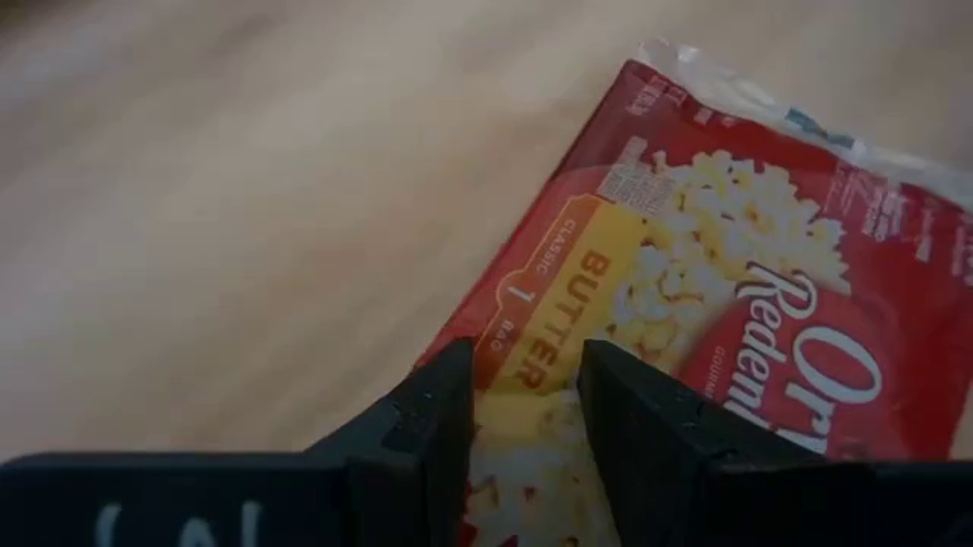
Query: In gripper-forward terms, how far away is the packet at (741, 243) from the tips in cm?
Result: about 0.8 centimeters
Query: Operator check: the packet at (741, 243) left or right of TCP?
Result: right
